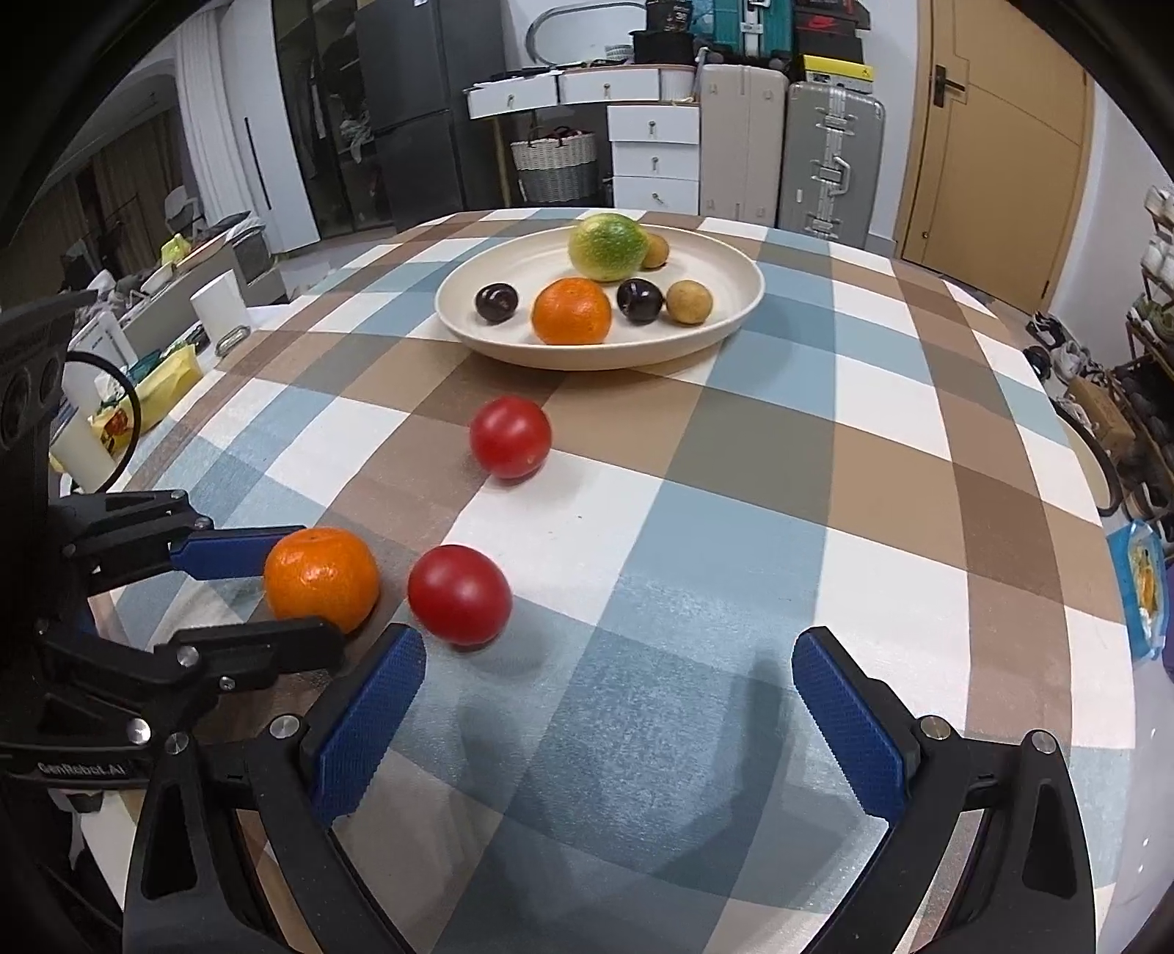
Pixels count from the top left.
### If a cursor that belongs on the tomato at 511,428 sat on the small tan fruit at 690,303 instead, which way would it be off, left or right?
Right.

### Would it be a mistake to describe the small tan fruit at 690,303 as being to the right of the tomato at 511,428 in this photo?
No.

